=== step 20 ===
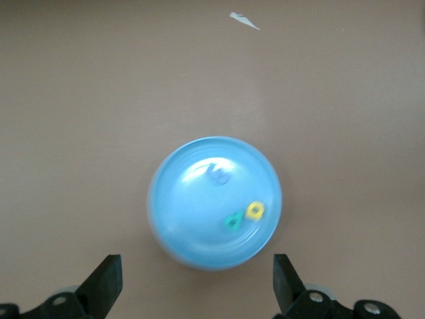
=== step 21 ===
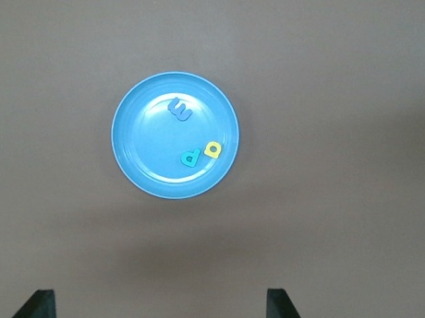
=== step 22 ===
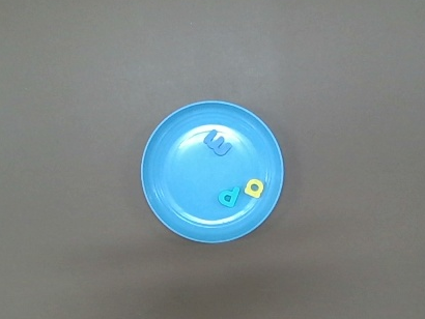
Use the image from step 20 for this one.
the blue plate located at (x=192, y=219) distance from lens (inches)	16
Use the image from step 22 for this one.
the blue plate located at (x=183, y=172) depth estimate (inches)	23
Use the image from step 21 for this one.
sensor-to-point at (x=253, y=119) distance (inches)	23
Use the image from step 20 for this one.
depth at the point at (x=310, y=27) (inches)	17
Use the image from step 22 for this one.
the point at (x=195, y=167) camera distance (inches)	23
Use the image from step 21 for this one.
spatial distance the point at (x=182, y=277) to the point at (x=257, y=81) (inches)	14
